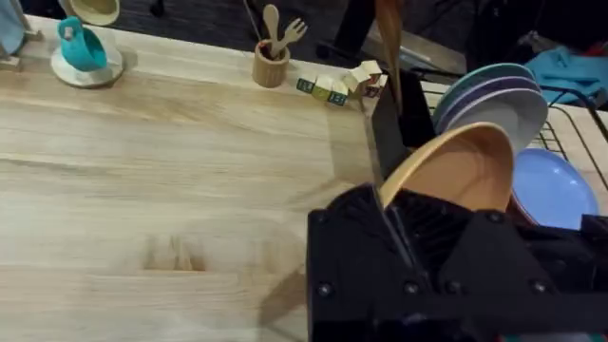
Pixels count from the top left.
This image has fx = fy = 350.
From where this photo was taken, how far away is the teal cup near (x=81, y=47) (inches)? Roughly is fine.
I'd estimate 18 in.
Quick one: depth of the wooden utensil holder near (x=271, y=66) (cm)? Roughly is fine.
That's 58 cm.
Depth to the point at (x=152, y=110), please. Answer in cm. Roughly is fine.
Roughly 55 cm.
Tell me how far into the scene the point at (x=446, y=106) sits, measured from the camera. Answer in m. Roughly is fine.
0.55 m or so.
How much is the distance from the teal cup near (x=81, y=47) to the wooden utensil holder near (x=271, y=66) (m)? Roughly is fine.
Looks like 0.27 m.
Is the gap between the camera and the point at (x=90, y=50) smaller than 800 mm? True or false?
true
